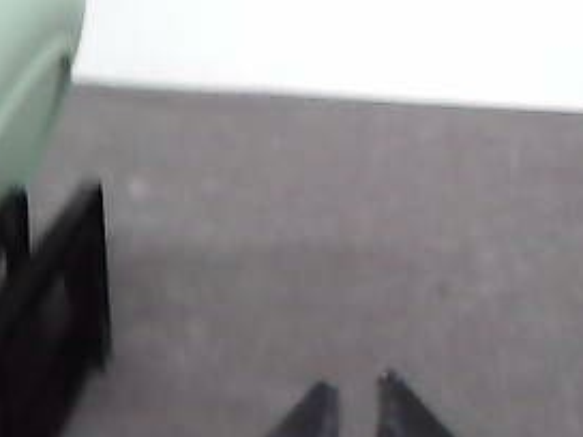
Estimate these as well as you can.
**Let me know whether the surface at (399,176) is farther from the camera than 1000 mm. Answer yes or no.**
no

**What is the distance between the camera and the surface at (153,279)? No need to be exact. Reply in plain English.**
The surface at (153,279) sits 47 cm from the camera.

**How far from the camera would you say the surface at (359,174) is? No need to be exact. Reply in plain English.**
From the viewpoint of this photo, the surface at (359,174) is 59 cm away.

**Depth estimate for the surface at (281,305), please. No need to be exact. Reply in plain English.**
Along the camera's viewing axis, the surface at (281,305) is 45 cm out.

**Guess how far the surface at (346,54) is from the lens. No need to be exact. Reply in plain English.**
From where the picture was taken, the surface at (346,54) is about 72 cm away.

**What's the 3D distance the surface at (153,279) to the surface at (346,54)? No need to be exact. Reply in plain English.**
Going straight from the surface at (153,279) to the surface at (346,54) covers 31 cm.

